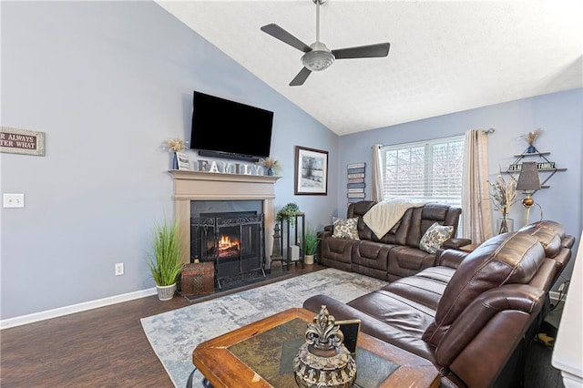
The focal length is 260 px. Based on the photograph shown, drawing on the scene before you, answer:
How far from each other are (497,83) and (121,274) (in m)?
5.08

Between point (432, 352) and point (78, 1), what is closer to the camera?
point (432, 352)

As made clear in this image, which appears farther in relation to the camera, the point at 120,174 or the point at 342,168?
the point at 342,168

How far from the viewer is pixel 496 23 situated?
250cm

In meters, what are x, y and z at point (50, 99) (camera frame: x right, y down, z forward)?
(-2.36, -0.92, 2.56)

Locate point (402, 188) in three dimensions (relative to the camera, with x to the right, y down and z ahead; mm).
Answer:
(2002, -107, 4730)

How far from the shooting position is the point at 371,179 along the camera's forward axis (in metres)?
5.02

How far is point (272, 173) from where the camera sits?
4270 mm

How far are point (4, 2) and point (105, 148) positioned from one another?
4.72 feet

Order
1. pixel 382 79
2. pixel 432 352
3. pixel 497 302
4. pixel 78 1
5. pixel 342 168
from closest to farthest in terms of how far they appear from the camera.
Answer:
pixel 497 302 < pixel 432 352 < pixel 78 1 < pixel 382 79 < pixel 342 168

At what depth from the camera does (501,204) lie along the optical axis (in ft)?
11.4

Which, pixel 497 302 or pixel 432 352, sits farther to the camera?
pixel 432 352

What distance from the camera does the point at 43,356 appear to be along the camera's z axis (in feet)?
6.39

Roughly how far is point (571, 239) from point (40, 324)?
463 cm

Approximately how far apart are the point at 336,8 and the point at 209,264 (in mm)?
3184

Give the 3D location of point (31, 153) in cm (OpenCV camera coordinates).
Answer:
(-245, -38, 246)

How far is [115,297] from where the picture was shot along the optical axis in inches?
114

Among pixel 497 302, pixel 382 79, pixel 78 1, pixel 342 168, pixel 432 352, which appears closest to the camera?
pixel 497 302

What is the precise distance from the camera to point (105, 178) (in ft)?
9.37

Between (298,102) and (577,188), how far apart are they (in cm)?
393

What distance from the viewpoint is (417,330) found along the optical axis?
151 centimetres

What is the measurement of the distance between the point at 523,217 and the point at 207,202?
4245 millimetres

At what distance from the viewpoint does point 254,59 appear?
3791 millimetres
